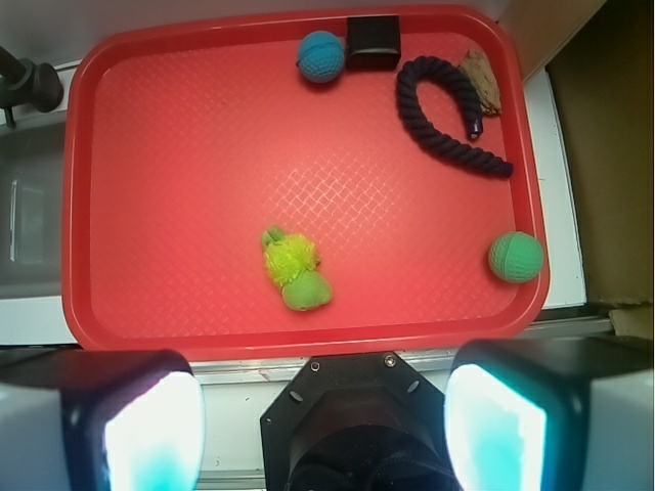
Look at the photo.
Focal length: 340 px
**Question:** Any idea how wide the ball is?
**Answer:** Side to side, the width of the ball is about 4.1 centimeters.

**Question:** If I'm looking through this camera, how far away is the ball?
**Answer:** The ball has a depth from the camera of 28.6 centimeters.

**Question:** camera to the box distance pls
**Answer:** The depth at the box is 29.4 centimeters.

